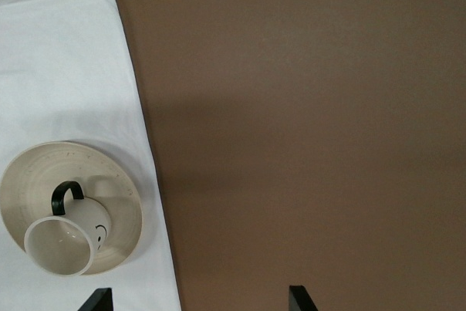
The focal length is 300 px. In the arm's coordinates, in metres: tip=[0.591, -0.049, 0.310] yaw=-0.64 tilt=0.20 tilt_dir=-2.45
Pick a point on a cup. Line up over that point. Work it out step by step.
Cup: pixel (63, 240)
Where the gripper would land: (221, 161)
Offset right in the picture: about -0.262 m
Offset up in the picture: about -0.132 m
Picture right, in the arm's axes = (cos(yaw), sin(yaw)) = (cos(-0.64), sin(-0.64)) = (0.802, -0.597)
Picture up, in the arm's axes = (-sin(yaw), cos(yaw)) = (0.597, 0.802)
Move = offset right * picture right + offset up * picture up = -0.262 * (0.802, -0.597) + (-0.132) * (0.597, 0.802) = (-0.289, 0.051) m
Goal = tip + move = (0.591, -0.049) + (-0.289, 0.051) = (0.302, 0.002) m
Distance to move = sqrt((-0.289)^2 + 0.051^2) = 0.293 m
Lined up before moving (within 0.02 m)? 0.293 >= 0.02, so no
